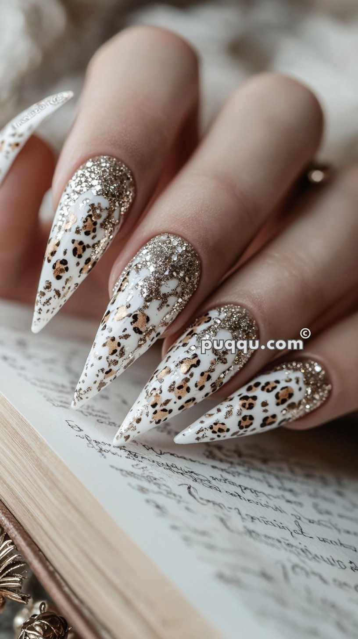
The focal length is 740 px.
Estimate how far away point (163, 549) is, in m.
0.083
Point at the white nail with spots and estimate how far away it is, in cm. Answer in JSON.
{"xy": [82, 231], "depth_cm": 11.0}
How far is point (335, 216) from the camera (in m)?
0.129
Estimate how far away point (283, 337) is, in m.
0.118
